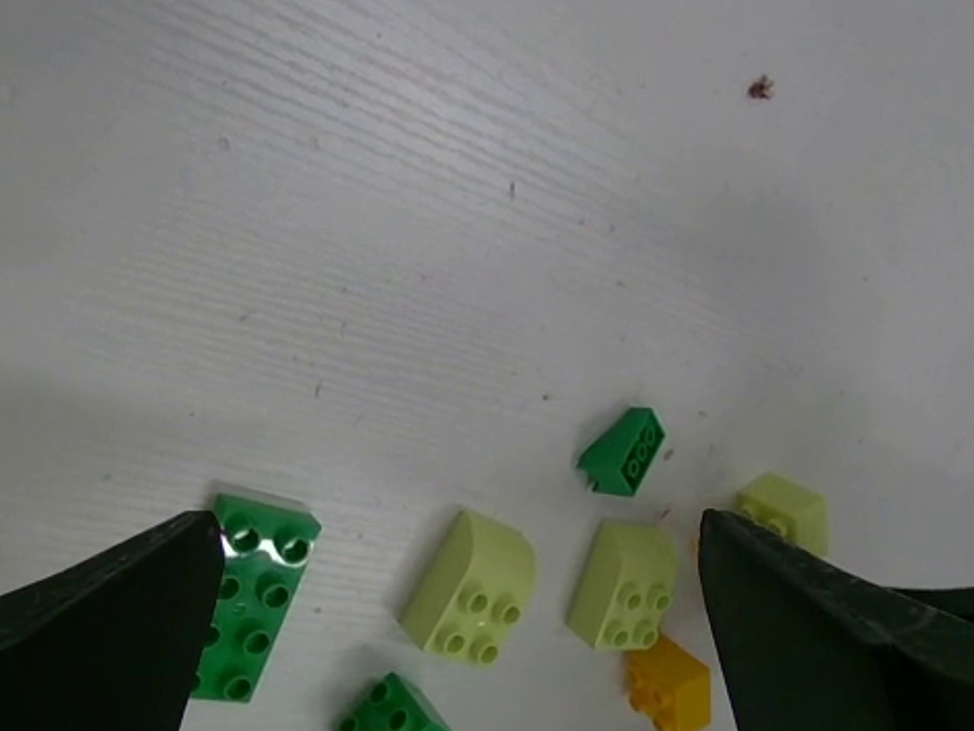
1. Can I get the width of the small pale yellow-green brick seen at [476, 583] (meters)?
0.037 meters.
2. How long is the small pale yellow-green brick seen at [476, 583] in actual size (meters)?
0.052 meters.
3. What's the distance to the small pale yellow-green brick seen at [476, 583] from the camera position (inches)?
10.8 inches.
